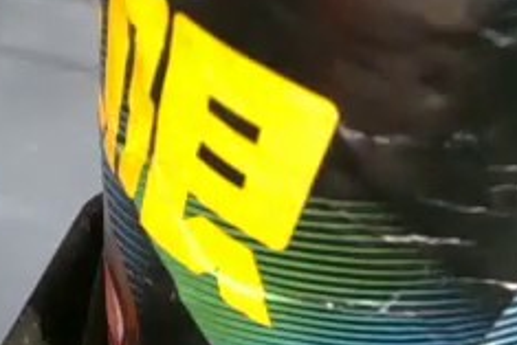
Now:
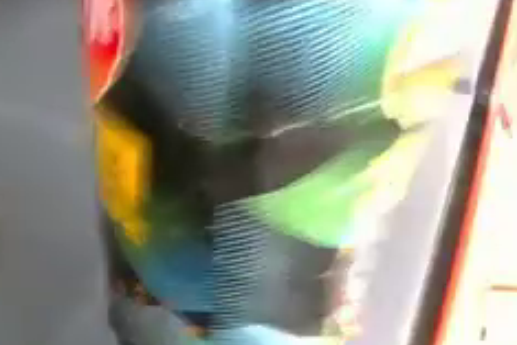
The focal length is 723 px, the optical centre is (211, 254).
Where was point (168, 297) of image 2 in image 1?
moved
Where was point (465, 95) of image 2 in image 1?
hidden
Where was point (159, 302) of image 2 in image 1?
moved
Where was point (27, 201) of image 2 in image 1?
out of view
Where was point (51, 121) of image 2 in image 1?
out of view
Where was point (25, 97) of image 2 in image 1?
out of view
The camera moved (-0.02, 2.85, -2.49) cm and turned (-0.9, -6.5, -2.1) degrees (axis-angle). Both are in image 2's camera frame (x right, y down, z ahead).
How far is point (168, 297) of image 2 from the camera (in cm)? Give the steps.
In image 1: it moved, so can't triangulate
Depth by eye ≈ 12.9 cm
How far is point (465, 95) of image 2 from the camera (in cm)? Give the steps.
In image 1: hidden, so can't triangulate
Depth by eye ≈ 38.5 cm
